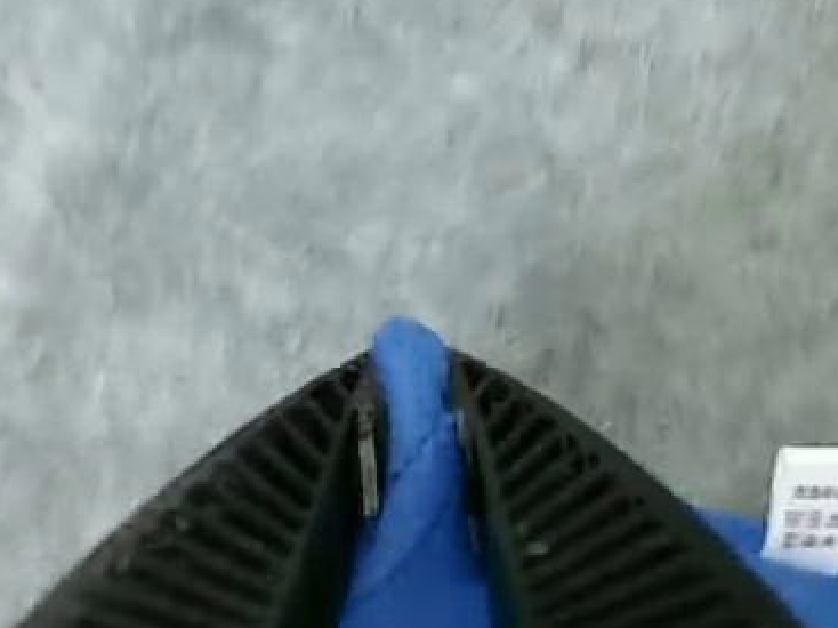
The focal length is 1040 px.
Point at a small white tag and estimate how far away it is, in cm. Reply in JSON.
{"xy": [816, 498], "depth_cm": 17.5}
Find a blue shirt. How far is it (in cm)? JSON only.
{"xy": [421, 585], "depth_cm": 12.4}
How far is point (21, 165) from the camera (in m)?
0.165
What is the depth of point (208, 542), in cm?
9.5
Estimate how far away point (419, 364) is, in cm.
13.3
